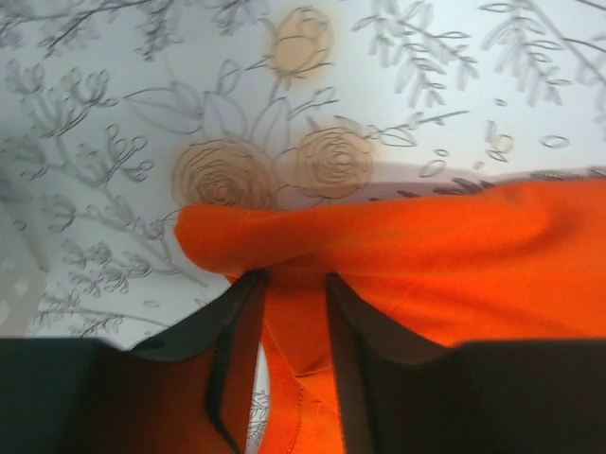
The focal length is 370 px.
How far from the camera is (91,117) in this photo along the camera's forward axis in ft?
0.414

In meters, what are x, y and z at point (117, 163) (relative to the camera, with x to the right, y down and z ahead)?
(-0.064, -0.024, 0.134)

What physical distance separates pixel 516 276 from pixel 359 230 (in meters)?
0.064

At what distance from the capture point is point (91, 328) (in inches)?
7.00

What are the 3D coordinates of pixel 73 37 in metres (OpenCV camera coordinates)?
(-0.069, -0.060, 0.114)

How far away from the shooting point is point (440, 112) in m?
0.118

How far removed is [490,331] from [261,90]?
0.130 metres

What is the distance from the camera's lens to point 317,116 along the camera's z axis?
0.122 meters

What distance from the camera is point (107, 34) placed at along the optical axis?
113 mm

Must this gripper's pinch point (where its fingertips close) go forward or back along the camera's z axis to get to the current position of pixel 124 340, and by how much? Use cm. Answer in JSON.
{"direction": "forward", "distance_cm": 3.1}

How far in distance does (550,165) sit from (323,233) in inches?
3.17

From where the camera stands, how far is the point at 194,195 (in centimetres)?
13.9

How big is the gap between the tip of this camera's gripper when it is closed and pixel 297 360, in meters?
0.044

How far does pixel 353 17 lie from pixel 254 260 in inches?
3.30

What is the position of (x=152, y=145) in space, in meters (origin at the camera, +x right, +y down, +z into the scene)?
(-0.050, -0.030, 0.130)

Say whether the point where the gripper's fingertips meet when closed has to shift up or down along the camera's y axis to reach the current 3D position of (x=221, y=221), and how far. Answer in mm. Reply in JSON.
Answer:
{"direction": "up", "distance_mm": 21}

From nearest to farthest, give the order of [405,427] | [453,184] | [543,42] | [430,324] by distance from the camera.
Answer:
[405,427] → [543,42] → [453,184] → [430,324]

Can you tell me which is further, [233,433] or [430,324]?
[430,324]

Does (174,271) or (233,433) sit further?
(174,271)

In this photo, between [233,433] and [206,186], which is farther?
[206,186]

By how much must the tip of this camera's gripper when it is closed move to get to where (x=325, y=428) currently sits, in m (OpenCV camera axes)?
(0.017, 0.087, 0.046)

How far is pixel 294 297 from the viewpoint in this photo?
149mm

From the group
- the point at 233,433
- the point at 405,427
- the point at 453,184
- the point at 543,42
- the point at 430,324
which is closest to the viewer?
the point at 405,427

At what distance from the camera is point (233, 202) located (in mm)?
139

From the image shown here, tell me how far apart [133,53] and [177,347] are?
0.308ft

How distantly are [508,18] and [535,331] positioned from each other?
0.392 ft

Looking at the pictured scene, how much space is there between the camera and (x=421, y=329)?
0.500 feet
